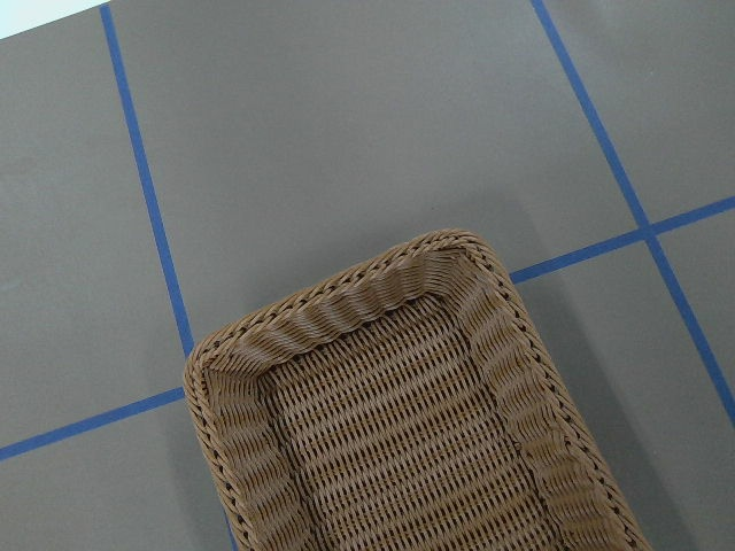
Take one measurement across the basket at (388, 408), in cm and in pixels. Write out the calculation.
True size ≈ 24.5 cm
Edges: (233, 532), (560, 380)
Apparent size = √((560 − 233)² + (532 − 380)²) = 361 px
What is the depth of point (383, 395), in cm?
42.6
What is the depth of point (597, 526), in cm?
35.8
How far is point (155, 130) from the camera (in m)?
0.502
